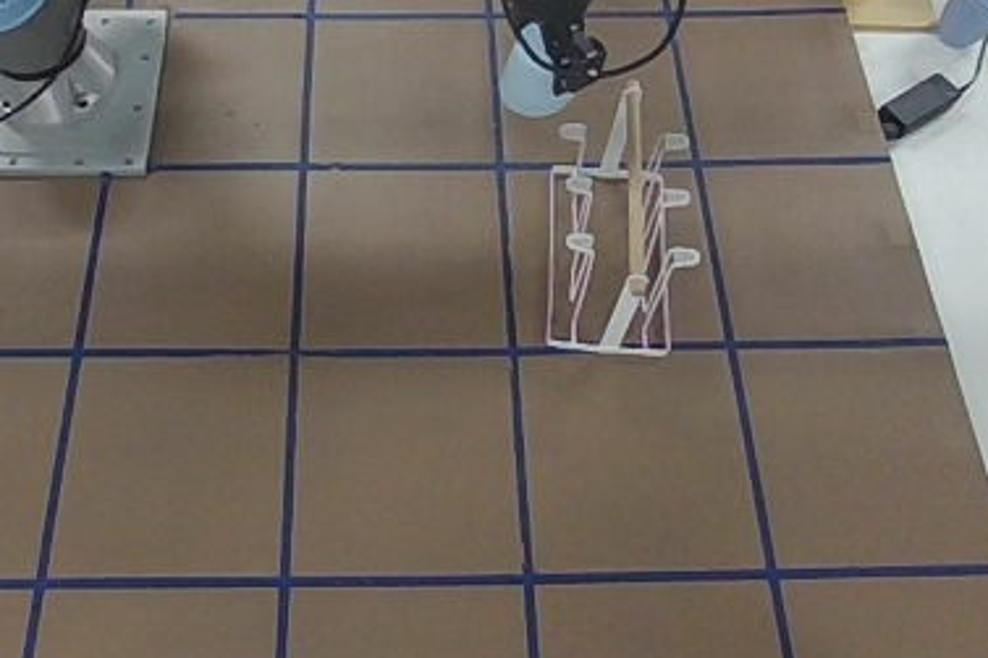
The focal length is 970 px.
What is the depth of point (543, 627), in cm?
92.3
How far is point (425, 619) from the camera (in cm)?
92.7
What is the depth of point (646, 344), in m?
1.061
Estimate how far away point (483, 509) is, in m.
0.980
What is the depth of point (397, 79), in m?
1.250
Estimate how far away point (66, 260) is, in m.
1.121
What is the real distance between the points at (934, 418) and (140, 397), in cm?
84.2
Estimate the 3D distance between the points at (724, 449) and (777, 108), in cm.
45.5
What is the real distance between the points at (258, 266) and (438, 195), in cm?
23.0
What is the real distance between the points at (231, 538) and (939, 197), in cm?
96.8
